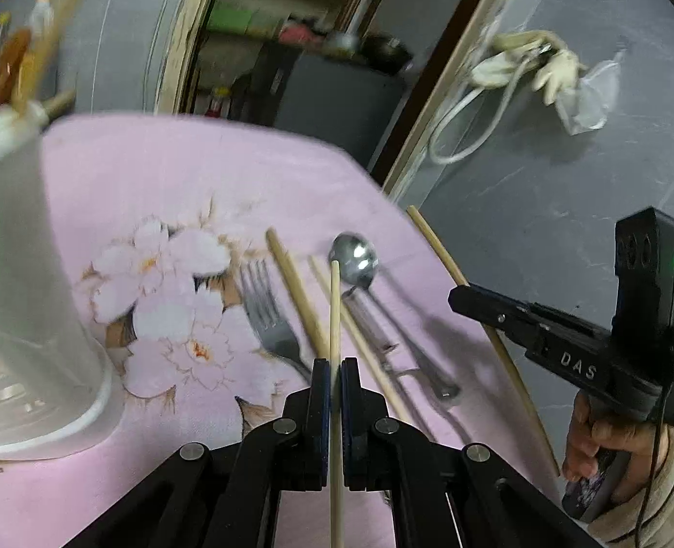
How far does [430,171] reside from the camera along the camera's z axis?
2.946 feet

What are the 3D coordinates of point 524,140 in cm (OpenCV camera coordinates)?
(51.1, -37.1, 63.6)

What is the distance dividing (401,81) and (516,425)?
1248 millimetres

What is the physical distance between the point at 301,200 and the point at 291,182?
36 millimetres

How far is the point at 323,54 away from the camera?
82.8 centimetres

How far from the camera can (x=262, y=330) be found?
0.572 ft

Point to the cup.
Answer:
(5, 274)

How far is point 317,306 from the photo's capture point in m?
0.204

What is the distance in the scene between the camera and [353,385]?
0.100 m

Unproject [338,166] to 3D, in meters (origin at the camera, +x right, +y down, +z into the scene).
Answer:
(0.003, -0.152, 0.399)

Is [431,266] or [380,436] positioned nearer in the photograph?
[380,436]

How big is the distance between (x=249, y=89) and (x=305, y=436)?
1533 millimetres

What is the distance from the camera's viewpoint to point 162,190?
223 millimetres

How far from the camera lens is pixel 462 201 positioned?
2.780ft

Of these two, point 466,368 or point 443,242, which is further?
point 443,242

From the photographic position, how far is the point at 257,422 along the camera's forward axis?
0.436ft

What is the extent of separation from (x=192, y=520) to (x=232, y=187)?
0.270 metres

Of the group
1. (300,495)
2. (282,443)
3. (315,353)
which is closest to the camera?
(282,443)
